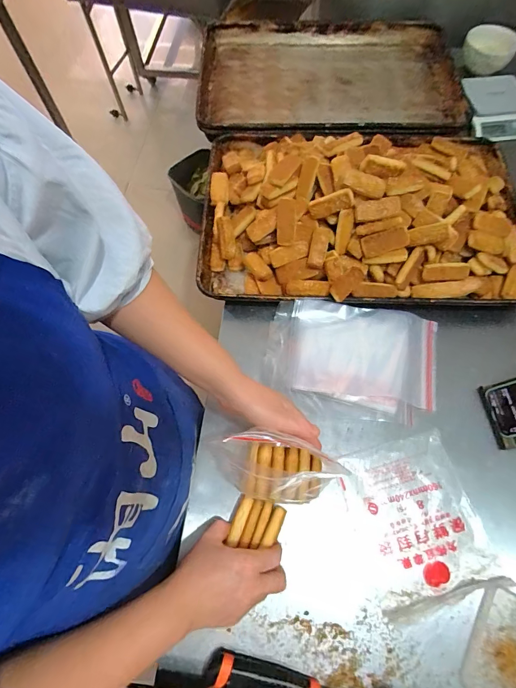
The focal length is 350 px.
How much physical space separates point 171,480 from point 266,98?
89.3cm

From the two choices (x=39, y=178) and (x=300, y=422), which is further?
(x=300, y=422)

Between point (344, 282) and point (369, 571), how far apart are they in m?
0.423

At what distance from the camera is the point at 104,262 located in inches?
12.51

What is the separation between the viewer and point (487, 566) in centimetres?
47.1

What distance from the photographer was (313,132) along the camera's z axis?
753mm

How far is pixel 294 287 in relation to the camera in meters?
0.603

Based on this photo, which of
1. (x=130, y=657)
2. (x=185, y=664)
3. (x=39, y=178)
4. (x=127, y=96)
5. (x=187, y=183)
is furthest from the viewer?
(x=127, y=96)

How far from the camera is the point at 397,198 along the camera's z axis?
58.6 centimetres

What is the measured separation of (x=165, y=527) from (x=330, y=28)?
4.179 feet

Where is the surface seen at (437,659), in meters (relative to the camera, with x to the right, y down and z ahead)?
(0.224, 0.395, 0.433)

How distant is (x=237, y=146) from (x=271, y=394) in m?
0.601

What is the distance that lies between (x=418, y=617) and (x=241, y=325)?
0.495 meters

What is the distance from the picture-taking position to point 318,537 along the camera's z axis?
0.494 m

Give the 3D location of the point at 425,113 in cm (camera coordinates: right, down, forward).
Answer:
(39.4, -54.2, 83.6)

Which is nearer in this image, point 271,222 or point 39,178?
point 39,178

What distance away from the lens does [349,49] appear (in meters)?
0.958

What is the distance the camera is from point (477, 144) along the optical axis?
75.6 cm

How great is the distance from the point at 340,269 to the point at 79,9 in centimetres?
223.6

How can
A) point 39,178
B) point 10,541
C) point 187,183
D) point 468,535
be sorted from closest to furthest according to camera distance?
point 10,541
point 39,178
point 468,535
point 187,183

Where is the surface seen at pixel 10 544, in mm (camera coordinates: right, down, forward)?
(-112, 91, 160)

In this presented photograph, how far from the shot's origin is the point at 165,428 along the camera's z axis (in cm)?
40.4

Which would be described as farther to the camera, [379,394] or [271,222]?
[271,222]
